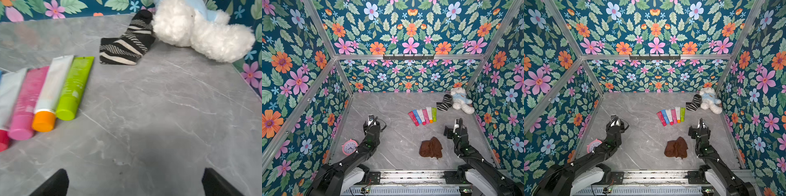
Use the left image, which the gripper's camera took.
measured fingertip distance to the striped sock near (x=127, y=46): 11in
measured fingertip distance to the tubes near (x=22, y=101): 9in
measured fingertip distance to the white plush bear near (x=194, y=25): 11in
